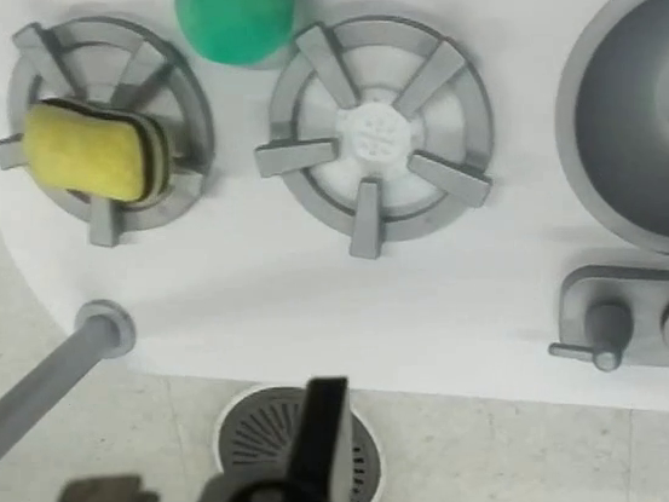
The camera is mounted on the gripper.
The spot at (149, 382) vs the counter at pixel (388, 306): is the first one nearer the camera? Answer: no
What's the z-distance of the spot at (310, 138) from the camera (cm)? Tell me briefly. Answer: The spot at (310, 138) lies at roughly 56 cm from the camera.
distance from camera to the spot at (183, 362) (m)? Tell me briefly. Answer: The depth of the spot at (183, 362) is 0.66 m.
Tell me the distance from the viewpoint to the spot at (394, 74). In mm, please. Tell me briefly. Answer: The depth of the spot at (394, 74) is 529 mm.
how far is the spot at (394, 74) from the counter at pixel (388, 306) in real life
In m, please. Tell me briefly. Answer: The distance from the counter at pixel (388, 306) to the spot at (394, 74) is 0.15 m.
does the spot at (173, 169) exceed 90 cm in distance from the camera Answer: no
